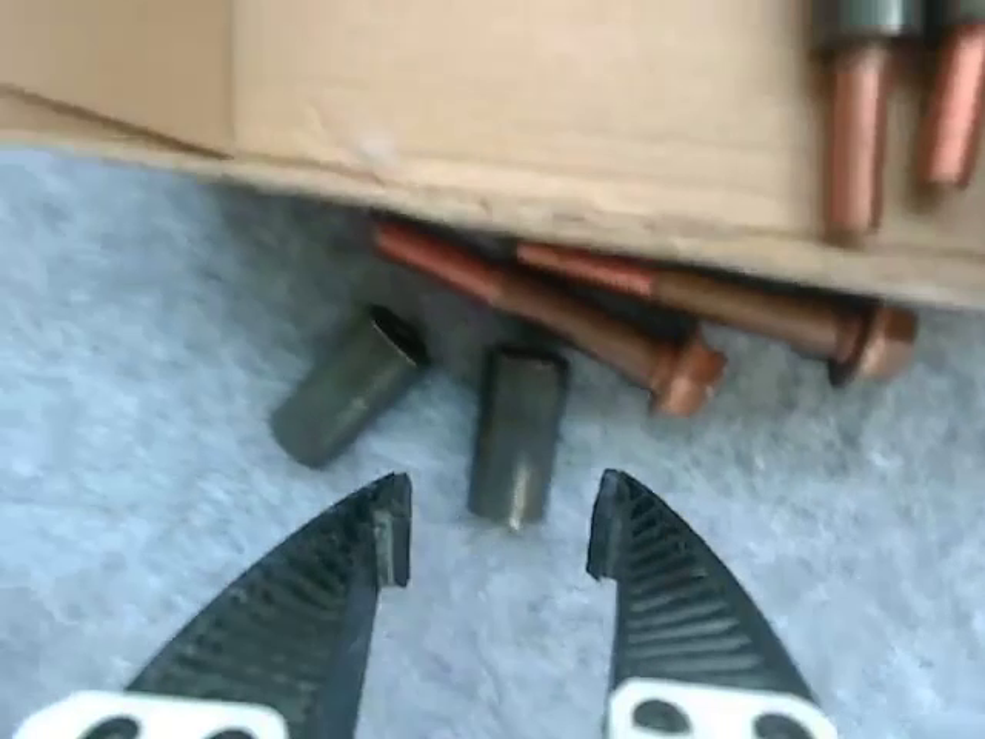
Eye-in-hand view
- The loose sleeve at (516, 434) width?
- 1.8cm
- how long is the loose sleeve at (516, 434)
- 4.1cm
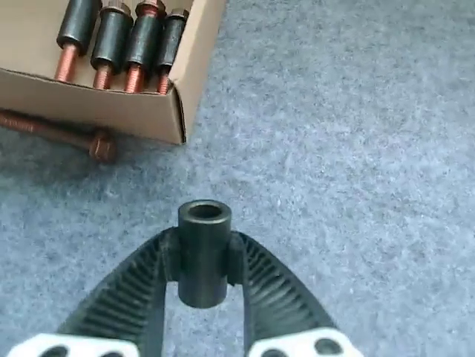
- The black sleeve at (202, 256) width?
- 1.7cm
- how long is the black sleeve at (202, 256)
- 4.0cm
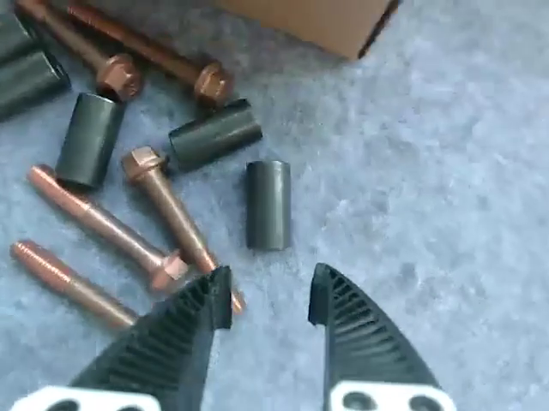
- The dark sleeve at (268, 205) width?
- 1.8cm
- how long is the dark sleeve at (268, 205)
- 3.6cm
